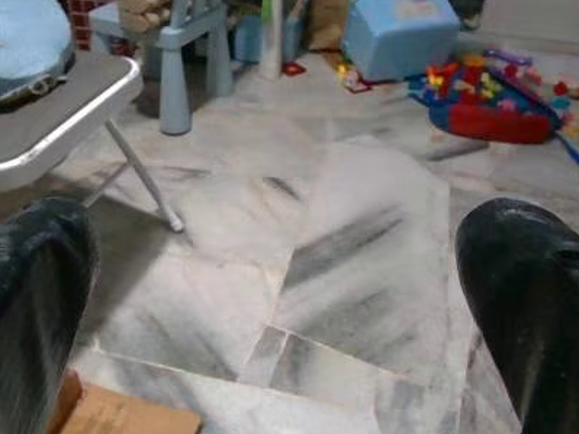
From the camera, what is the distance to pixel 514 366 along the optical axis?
0.294 feet

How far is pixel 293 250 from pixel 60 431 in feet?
1.835

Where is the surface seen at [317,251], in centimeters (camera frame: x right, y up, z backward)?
(5.4, -7.1, -122.9)

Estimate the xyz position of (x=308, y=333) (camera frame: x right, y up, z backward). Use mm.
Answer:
(31, -207, -1069)

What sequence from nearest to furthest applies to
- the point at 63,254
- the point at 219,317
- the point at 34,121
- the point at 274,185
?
1. the point at 63,254
2. the point at 34,121
3. the point at 219,317
4. the point at 274,185

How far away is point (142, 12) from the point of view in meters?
1.346

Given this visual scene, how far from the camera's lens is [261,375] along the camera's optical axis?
99.8 centimetres

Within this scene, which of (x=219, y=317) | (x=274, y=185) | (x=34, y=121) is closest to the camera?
(x=34, y=121)

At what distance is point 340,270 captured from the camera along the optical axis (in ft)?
3.907

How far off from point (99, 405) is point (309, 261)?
19.21 inches

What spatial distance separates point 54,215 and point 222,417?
0.913 meters

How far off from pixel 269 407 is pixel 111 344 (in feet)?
0.987

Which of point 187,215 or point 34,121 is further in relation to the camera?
point 187,215

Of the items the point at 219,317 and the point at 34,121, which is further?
the point at 219,317

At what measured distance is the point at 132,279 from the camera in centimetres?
114.8

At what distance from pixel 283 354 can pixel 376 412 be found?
0.180 meters

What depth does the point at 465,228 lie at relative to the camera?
10.3 cm

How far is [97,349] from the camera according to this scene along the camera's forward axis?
102.0cm

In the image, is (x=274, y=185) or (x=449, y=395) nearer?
(x=449, y=395)

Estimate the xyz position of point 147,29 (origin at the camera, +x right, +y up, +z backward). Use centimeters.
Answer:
(-34.0, 44.6, -137.4)

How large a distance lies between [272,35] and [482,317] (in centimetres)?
171.7

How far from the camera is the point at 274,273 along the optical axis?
1180mm

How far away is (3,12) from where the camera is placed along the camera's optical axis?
0.863 m
